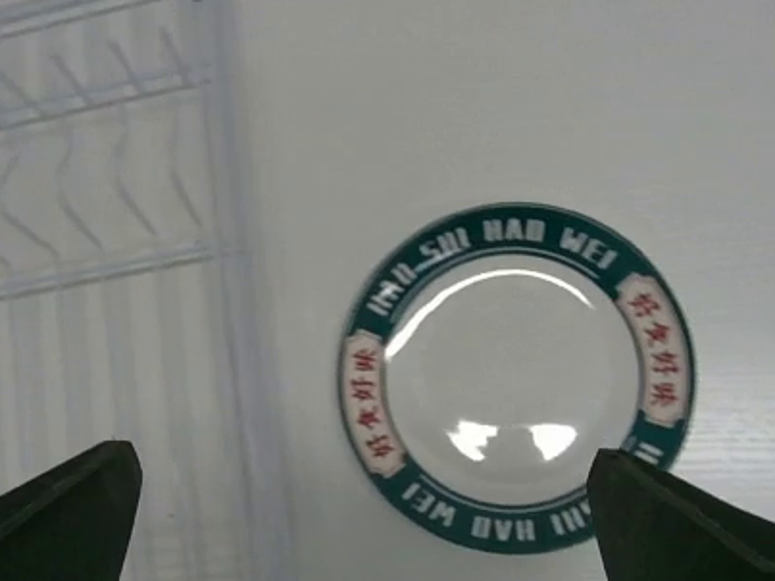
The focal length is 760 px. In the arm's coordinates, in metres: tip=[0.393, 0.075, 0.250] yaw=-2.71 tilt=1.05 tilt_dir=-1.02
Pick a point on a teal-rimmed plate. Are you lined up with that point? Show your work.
Teal-rimmed plate: at (520, 376)
Where the gripper would land if lowered vertically: (461, 484)
Gap right in the image: about 0.034 m
Gap up in the image: about 0.056 m
Image right, in the arm's axes = (cos(yaw), sin(yaw)) = (cos(-2.71), sin(-2.71)) = (-0.908, -0.418)
Image up, in the arm's axes = (-sin(yaw), cos(yaw)) = (0.418, -0.908)
Move = gap right * image right + gap up * image up = 0.034 * (-0.908, -0.418) + 0.056 * (0.418, -0.908) = (-0.007, -0.065) m
New position = tip + move = (0.393, 0.075) + (-0.007, -0.065) = (0.386, 0.010) m
Length of the move = sqrt((-0.007)^2 + (-0.065)^2) = 0.065 m
Lined up (within 0.02 m)? 0.065 >= 0.02, so no
